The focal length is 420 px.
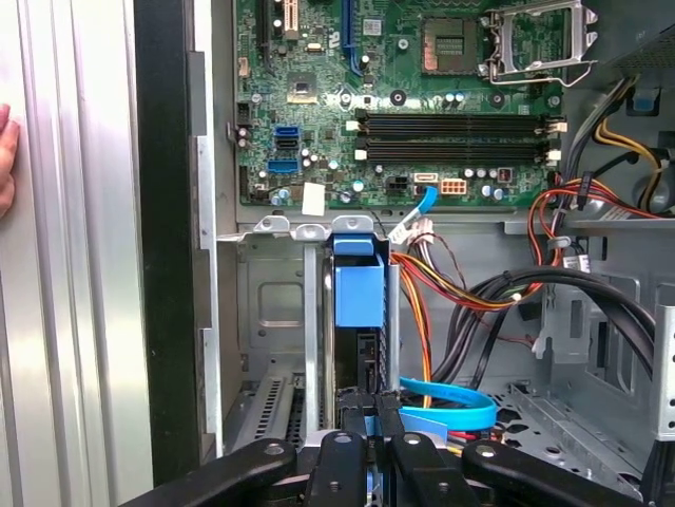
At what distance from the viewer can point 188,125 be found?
0.161 meters

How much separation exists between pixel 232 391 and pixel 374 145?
20.4 cm

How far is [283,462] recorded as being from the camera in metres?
0.100

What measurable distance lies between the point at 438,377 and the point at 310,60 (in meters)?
0.246

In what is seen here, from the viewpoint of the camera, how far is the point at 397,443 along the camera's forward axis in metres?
0.109

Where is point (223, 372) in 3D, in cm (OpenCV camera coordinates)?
(-7.3, 7.3, 26.7)

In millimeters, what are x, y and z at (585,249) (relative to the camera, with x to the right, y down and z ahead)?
(176, -6, 294)

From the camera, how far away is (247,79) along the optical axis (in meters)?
0.312

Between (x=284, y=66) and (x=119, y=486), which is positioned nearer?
(x=284, y=66)

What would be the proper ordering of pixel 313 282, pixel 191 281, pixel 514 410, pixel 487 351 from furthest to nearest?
pixel 487 351 → pixel 514 410 → pixel 313 282 → pixel 191 281

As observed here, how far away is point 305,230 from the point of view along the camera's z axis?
0.587ft

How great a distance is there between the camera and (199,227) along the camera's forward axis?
0.168m

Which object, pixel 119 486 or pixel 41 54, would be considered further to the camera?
pixel 119 486

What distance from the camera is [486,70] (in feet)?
1.028

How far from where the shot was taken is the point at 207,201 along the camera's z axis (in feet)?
0.551

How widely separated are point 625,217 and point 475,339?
14.2cm

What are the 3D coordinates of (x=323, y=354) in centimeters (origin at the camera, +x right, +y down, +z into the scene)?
(-0.6, 4.4, 19.1)

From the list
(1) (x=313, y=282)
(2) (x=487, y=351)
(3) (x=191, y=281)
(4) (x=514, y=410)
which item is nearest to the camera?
(3) (x=191, y=281)

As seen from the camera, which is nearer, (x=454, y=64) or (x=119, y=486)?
(x=454, y=64)

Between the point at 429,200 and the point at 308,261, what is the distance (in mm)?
125

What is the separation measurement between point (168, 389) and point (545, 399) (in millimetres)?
294

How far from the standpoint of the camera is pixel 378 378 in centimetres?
19.0

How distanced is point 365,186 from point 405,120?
57 mm
